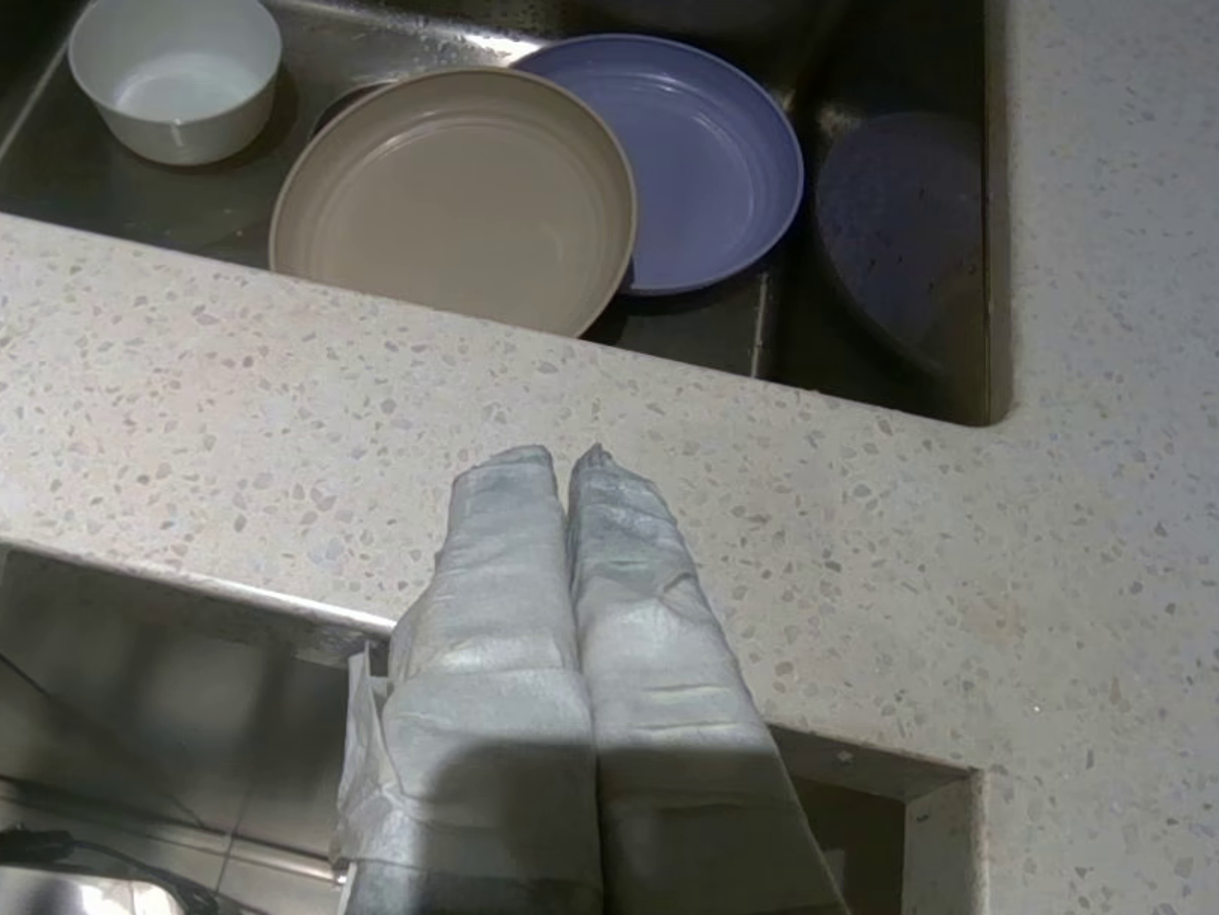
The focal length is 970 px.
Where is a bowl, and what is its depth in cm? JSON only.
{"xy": [176, 75], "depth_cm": 54.5}
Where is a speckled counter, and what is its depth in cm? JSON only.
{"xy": [98, 393], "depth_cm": 25.4}
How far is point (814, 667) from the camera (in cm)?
23.5
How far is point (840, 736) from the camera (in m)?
0.229
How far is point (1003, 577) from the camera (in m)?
0.247
